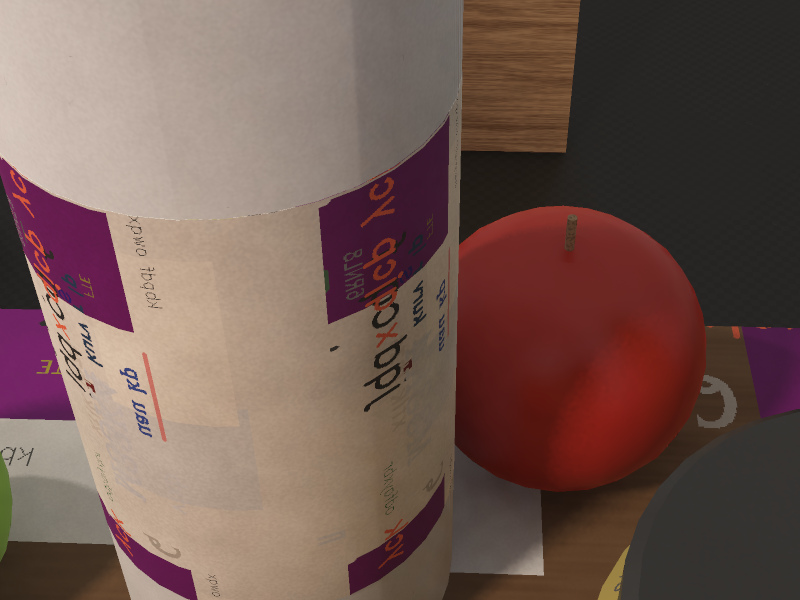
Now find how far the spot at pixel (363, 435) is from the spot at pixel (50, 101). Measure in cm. I get 9.3cm.
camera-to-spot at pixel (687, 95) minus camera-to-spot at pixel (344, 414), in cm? Looks like 160.2cm.
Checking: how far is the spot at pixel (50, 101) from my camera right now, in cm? 18.6cm.
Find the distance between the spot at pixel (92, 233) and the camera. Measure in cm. Looks like 20.3cm.
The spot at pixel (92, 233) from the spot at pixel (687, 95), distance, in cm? roughly 173.1cm
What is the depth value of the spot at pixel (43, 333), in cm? Somewhere near 39.7cm.
